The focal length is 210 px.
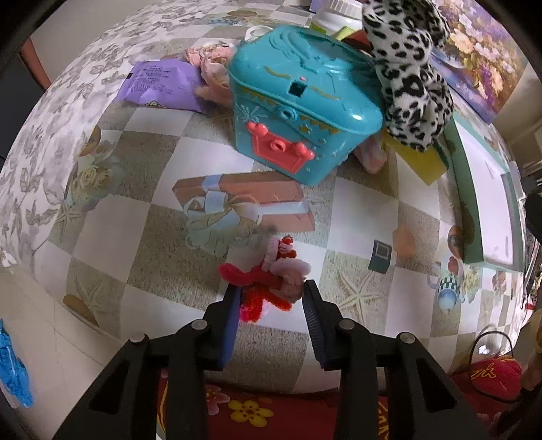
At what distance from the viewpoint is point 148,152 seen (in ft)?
0.511

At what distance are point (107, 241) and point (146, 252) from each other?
0.142 ft

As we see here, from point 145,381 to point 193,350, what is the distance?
0.023m

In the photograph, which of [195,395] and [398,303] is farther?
[398,303]

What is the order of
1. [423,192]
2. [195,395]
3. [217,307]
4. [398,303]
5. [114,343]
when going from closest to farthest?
[195,395]
[217,307]
[114,343]
[398,303]
[423,192]

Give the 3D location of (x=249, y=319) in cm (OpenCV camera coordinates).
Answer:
(-1.2, 5.2, 11.6)

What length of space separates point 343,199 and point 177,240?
13.8 cm

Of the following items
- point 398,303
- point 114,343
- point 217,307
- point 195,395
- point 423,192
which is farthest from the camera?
point 423,192

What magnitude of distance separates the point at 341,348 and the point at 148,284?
13.9 cm

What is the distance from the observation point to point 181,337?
0.220 feet

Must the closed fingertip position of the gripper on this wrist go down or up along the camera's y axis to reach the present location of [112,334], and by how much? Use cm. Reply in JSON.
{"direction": "down", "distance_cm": 5.0}

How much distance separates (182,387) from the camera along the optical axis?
0.045 metres

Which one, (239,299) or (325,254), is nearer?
(239,299)

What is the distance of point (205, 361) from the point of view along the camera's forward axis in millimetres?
63

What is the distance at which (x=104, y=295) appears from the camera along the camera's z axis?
127 mm

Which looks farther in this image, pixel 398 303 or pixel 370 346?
pixel 398 303

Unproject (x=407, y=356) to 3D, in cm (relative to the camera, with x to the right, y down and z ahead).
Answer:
(5.0, 4.5, 5.3)

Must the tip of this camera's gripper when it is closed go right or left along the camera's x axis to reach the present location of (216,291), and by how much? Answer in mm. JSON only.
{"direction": "left", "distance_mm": 38}

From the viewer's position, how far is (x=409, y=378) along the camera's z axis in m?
0.044

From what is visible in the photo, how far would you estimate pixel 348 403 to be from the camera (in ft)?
0.132

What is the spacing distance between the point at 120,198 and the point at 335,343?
0.614 ft

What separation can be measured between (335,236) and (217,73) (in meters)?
0.181

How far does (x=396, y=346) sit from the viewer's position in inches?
2.47

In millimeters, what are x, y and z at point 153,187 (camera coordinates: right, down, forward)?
(-96, -38, 151)

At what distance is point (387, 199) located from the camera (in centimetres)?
17.3

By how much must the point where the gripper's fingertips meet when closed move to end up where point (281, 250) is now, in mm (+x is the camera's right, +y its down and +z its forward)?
(8, -23, 1)

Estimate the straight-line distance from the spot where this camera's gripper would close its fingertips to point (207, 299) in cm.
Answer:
4.7
